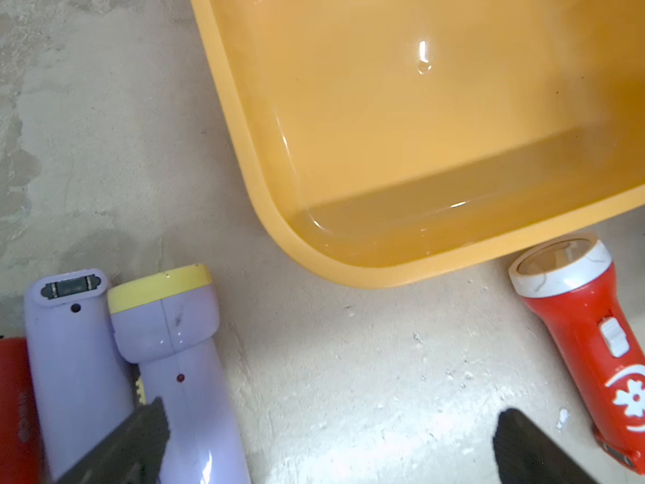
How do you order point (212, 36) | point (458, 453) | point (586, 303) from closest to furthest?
point (212, 36) → point (586, 303) → point (458, 453)

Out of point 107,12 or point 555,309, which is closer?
point 555,309

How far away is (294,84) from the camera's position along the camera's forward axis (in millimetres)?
217

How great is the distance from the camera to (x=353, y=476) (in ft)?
0.65

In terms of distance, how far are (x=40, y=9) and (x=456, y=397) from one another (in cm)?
31.6

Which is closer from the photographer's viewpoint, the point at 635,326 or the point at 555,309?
the point at 555,309

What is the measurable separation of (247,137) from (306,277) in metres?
0.09

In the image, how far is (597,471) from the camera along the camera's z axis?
209 millimetres

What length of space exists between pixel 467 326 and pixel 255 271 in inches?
4.90

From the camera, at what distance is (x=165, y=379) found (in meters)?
0.16

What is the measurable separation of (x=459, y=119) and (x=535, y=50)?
0.07 m

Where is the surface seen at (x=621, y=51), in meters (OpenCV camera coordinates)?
(0.182, -0.108, 0.210)

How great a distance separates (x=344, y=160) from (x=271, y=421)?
139 millimetres

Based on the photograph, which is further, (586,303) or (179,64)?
(179,64)

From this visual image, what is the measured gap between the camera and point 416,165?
218 millimetres

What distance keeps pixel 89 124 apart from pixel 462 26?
0.23m

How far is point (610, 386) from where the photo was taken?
0.617 feet

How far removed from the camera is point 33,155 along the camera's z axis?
0.20 meters

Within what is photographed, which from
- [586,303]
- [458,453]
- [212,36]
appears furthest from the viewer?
[458,453]

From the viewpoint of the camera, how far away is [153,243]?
203mm

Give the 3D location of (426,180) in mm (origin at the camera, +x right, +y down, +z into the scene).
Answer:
(63, -35, 218)

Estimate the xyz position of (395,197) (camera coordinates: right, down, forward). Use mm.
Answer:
(43, -25, 215)

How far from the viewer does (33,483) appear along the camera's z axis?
0.555 feet
